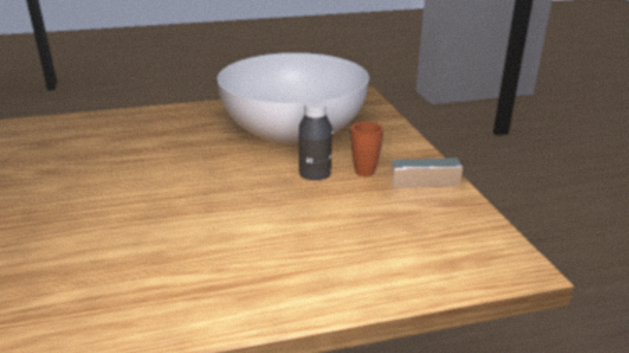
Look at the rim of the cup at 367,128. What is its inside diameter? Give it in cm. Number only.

4

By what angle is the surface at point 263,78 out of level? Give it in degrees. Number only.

68

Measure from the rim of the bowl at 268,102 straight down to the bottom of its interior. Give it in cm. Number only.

9

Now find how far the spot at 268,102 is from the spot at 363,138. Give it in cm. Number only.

15

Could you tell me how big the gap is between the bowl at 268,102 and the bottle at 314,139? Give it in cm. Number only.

2

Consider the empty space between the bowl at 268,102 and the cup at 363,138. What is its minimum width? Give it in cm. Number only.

5

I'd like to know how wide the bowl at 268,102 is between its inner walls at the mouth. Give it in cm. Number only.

24

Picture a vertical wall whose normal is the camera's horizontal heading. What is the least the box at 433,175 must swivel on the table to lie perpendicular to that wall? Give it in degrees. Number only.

86

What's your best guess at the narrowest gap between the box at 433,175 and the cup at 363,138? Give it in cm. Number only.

2

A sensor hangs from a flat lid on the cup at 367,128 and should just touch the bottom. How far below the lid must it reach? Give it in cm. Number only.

6

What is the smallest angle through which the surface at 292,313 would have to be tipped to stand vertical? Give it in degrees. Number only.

90

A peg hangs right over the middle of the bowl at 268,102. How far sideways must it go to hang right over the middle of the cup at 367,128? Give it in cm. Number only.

19

